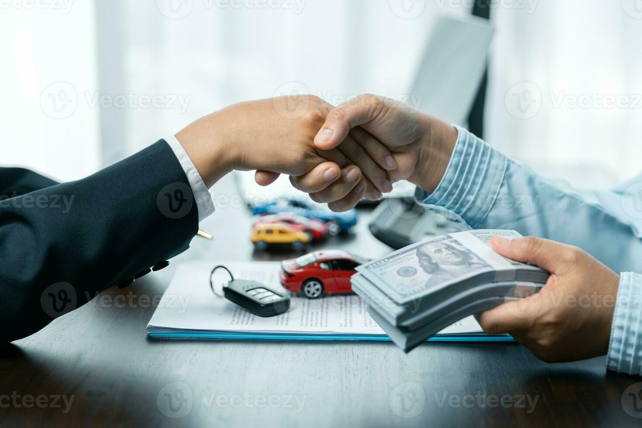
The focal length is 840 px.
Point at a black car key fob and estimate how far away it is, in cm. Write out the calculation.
Position in the image: (251, 295)
Opposite edges: (209, 278), (288, 308)
Apparent span = sqrt((288 - 209)**2 + (308 - 278)**2) = 85 px
True span ~ 7.4 cm
Distance from the camera = focal length * true span / apparent span = 840 * 7.4 / 85 = 73.1 cm
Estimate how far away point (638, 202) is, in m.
0.89
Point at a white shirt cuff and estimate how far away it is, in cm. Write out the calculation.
Position in the image: (193, 180)
Opposite edges: (172, 135), (209, 214)
Apparent span = sqrt((209 - 172)**2 + (214 - 135)**2) = 87 px
True span ~ 7.5 cm
Distance from the camera = focal length * true span / apparent span = 840 * 7.5 / 87 = 72.4 cm
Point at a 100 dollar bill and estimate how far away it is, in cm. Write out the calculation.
Position in the image: (440, 264)
Opposite edges: (362, 274), (520, 236)
Apparent span = sqrt((520 - 362)**2 + (274 - 236)**2) = 163 px
True span ~ 12.7 cm
Distance from the camera = focal length * true span / apparent span = 840 * 12.7 / 163 = 65.4 cm
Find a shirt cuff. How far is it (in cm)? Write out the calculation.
Position in the image: (468, 180)
Opposite edges: (453, 212), (485, 143)
Apparent span = sqrt((485 - 453)**2 + (212 - 143)**2) = 76 px
True span ~ 8.1 cm
Distance from the camera = focal length * true span / apparent span = 840 * 8.1 / 76 = 89.5 cm
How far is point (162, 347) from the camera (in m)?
0.67
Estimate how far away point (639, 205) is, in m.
0.89
